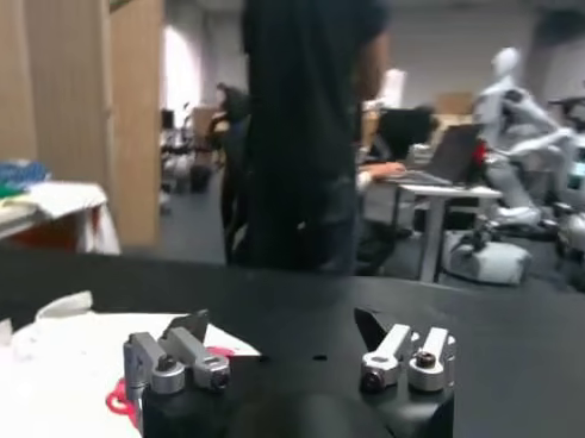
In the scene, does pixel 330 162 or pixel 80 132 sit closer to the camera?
pixel 330 162

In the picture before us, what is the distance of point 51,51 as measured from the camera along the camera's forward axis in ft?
6.726

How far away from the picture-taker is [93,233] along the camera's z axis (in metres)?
1.332

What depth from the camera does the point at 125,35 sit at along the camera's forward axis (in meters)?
2.406

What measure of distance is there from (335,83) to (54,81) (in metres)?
1.954

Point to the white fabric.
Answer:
(37, 369)

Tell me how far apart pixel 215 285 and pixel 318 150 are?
1.246 feet

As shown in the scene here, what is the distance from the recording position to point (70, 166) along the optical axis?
86.24 inches

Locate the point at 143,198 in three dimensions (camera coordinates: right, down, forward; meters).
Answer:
(-1.025, -0.143, 2.641)

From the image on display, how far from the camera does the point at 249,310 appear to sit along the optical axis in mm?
534

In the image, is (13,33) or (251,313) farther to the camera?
(13,33)

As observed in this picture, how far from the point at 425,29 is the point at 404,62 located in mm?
472

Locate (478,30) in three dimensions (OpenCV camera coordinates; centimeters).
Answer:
(234.5, -238.8, 515.2)

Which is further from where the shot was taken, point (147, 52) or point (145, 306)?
point (147, 52)

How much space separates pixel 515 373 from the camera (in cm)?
41.4

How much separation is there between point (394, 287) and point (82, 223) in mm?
1098

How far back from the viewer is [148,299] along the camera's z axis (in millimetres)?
553

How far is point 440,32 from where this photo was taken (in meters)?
5.159
